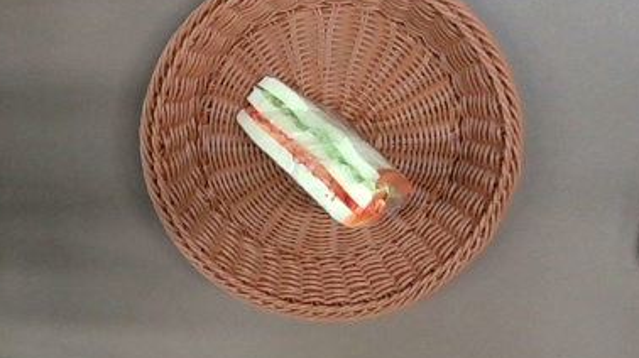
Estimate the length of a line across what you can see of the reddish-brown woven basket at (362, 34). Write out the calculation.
Physical size: about 29.0 cm
Edge pixels: (141, 136), (521, 136)
Size in pixels = 521 - 141 = 380 px
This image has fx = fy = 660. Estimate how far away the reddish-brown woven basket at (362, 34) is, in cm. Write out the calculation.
Depth = focal length * physical size / size in pixels = 660 * 29.0 / 380 = 50.4 cm
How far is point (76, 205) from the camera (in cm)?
60.3
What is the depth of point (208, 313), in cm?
62.9
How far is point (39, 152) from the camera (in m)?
0.590
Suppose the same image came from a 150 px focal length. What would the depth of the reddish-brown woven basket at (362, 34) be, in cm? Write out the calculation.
Depth = focal length * physical size / size in pixels = 150 * 29.0 / 380 = 11.4 cm
